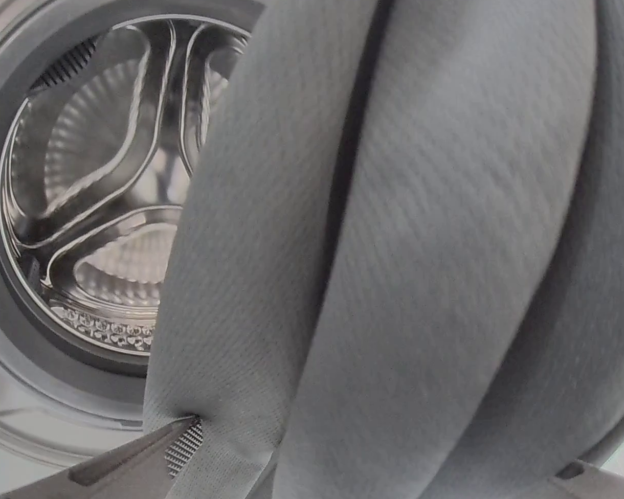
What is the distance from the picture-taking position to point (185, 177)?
36.4 centimetres

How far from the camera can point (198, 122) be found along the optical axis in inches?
13.72

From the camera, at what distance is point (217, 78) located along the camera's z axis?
339 mm

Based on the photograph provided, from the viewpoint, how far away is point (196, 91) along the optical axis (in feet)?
1.088

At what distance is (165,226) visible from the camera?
0.375 metres

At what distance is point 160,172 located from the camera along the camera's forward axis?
344 millimetres

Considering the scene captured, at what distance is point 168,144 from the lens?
13.25 inches
